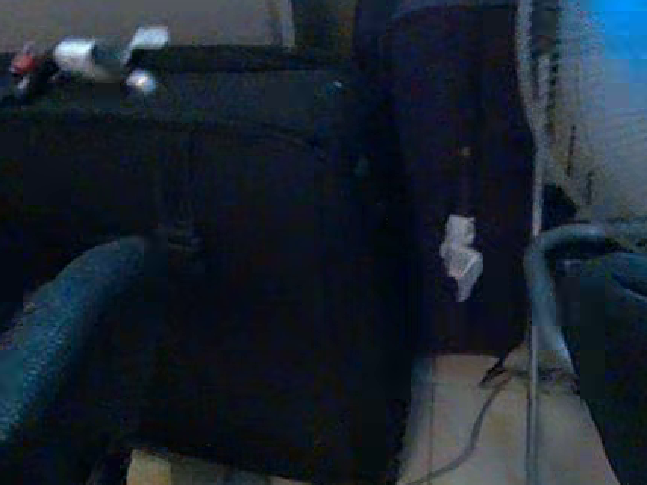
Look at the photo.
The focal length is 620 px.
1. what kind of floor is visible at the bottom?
light-colored tiles
2. The white tag at x=462, y=253 closer than 2.2 m to the lens?
yes
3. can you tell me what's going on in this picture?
it's a dim, blurry indoor view of big dark luggage-like items standing on a tiled floor, with some white tag-like bits on them and a cable nearby.
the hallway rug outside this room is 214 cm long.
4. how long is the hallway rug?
the hallway rug is 214 cm long.
5. Of the surface at x=437, y=379 and the surface at x=312, y=299, is the latter farther from the camera?
no
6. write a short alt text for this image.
dark, bulky bags stand close together in a dimly lit room.
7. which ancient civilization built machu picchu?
the inca
